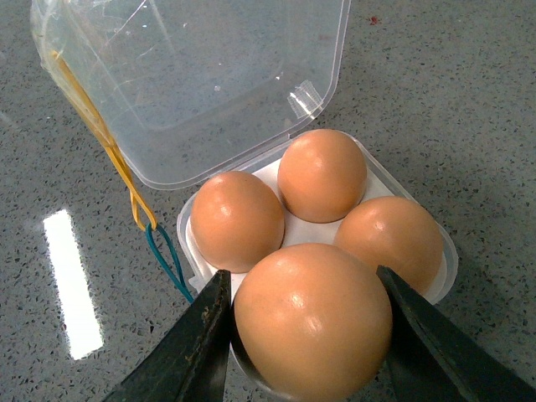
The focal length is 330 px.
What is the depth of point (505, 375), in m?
0.061
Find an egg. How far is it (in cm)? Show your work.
Pixel: (322, 167)
Edge pixels: (322, 129), (322, 222)
Apparent size = 222 - 129 = 93 px
Actual size: about 4.1 cm
Distance = focal length * actual size / apparent size = 330 * 4.1 / 93 = 14.5 cm
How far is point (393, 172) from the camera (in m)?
0.197
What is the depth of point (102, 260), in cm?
18.9
